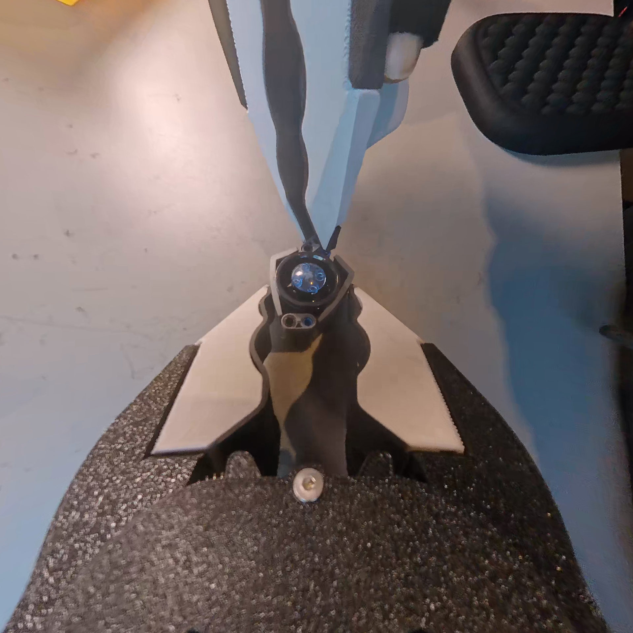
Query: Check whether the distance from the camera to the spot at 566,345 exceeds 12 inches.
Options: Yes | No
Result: No
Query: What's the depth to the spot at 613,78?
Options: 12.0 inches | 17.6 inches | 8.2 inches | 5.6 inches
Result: 8.2 inches
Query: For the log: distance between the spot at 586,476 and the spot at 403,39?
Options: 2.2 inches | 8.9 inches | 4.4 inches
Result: 8.9 inches
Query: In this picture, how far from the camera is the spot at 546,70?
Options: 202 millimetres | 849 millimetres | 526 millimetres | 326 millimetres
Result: 202 millimetres
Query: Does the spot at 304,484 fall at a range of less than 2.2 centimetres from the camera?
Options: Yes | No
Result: No
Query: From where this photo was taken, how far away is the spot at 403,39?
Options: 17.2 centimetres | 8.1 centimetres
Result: 8.1 centimetres
